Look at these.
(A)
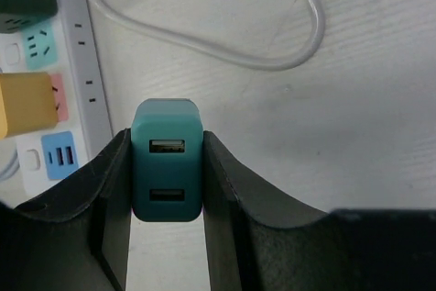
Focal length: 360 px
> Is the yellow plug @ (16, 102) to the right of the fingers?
No
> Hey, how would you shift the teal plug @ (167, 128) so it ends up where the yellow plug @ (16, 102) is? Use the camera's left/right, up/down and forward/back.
Left 98 mm, up 7 mm, forward 105 mm
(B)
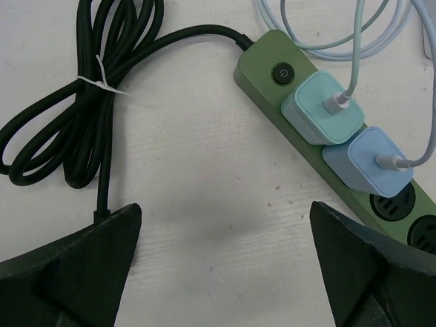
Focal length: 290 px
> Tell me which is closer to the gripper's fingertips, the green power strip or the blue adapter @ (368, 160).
The blue adapter
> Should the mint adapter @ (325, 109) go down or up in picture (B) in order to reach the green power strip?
Up
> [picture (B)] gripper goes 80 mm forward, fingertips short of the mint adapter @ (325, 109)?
No
